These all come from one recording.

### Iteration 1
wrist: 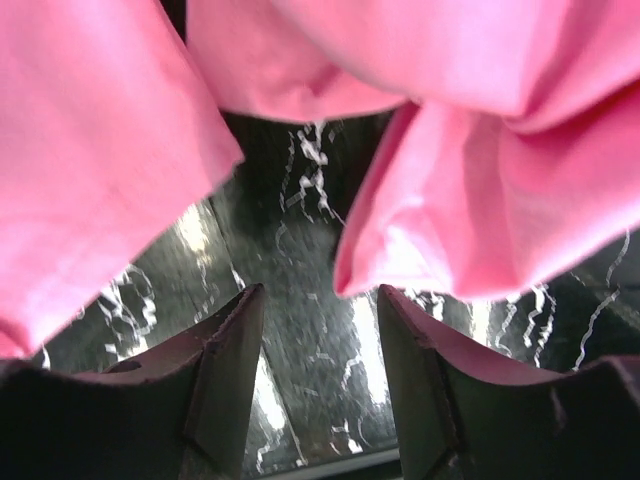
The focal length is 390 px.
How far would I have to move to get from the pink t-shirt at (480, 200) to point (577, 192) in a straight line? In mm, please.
~41 mm
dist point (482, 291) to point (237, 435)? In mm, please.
About 100 mm.
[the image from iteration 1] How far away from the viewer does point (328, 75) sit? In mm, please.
Roughly 128 mm.

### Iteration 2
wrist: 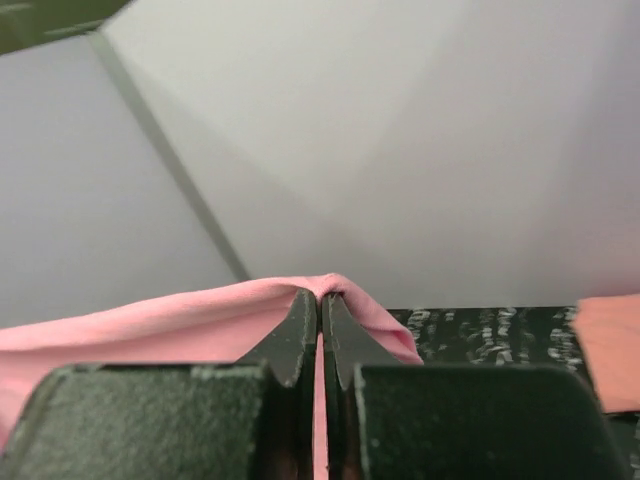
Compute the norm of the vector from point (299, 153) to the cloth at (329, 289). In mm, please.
794 mm
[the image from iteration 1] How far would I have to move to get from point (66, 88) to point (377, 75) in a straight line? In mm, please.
About 100 mm apart.
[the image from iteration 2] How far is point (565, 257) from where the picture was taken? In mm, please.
Its depth is about 784 mm.

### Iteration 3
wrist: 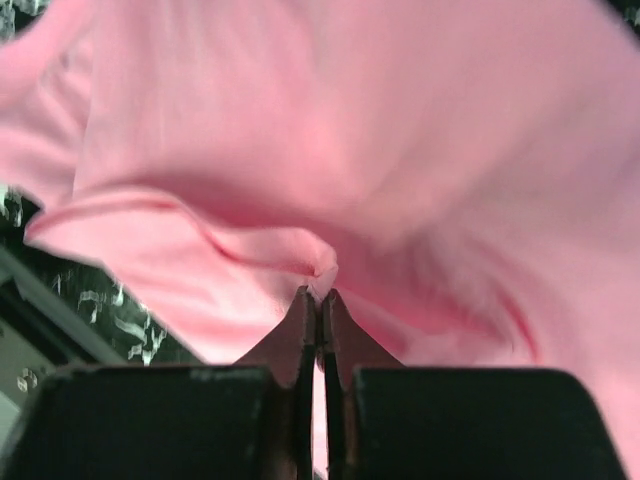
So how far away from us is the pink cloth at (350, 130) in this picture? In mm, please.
144 mm from the camera.
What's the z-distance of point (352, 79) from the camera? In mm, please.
135 mm, roughly.
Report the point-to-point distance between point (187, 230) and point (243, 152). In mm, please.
Roughly 47 mm.

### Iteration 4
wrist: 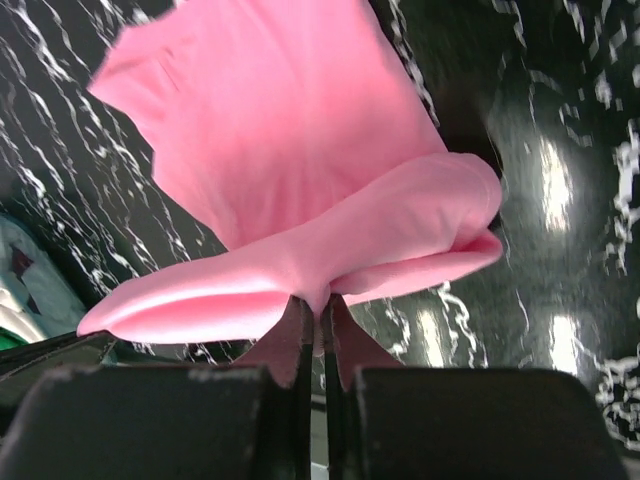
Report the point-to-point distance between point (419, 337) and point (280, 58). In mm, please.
Best guess: 242 mm.
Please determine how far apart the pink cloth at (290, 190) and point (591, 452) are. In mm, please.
approx 275 mm
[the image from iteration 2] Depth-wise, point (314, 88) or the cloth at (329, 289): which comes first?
Pretty sure it's the cloth at (329, 289).
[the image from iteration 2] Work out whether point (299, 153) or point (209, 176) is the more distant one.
That would be point (209, 176).
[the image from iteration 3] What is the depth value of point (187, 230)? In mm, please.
Close to 180 mm.
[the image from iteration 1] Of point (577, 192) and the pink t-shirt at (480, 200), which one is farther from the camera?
That's the pink t-shirt at (480, 200).
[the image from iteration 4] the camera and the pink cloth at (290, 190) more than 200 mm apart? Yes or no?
Yes.
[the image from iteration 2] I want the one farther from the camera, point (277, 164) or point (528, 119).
That's point (277, 164).
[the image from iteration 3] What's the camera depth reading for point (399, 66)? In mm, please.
That's 129 mm.
